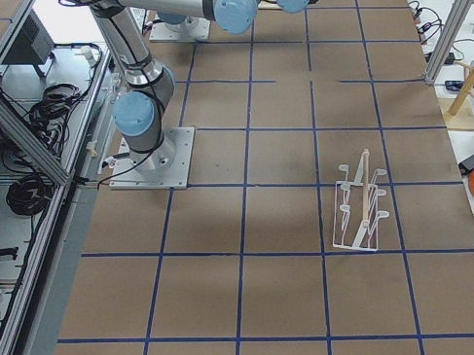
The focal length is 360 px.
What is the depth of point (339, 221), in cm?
110.9
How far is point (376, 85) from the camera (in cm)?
140.1
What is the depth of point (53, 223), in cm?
187.3
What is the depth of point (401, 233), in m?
1.09
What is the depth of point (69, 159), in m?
2.05
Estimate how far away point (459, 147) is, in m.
1.35
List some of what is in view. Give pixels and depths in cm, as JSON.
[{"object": "black power adapter", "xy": [465, 166], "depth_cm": 126.0}, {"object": "white wire cup rack", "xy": [355, 217], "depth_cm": 112.1}, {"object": "wooden mug tree stand", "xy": [460, 115], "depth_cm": 140.7}]
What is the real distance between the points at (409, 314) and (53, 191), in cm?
187.1
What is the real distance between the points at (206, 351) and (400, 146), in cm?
90.6
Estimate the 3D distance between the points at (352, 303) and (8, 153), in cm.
209.1
